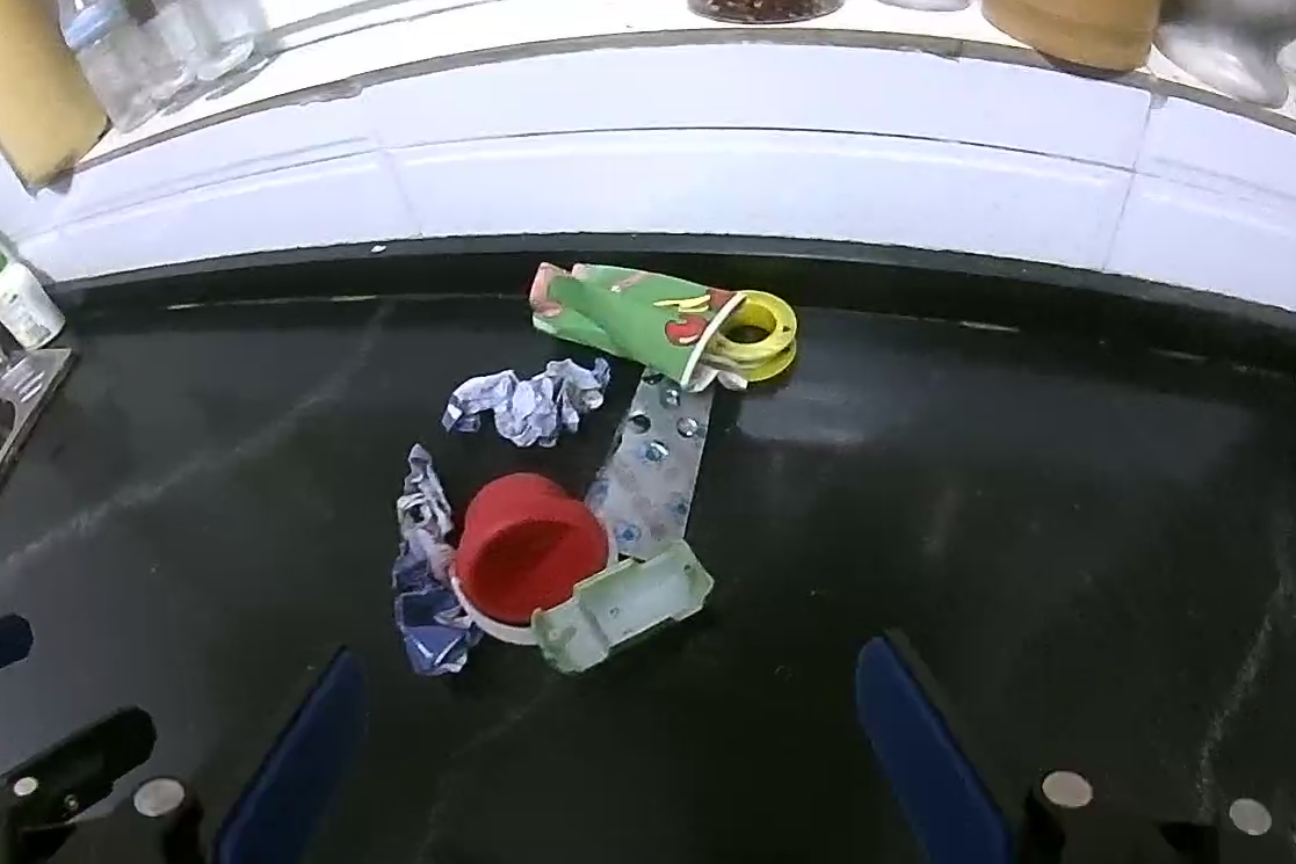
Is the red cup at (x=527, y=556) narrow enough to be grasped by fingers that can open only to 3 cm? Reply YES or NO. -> NO
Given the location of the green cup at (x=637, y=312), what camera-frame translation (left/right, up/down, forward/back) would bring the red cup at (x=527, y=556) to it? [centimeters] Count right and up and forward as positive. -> [5.0, 11.6, 4.0]
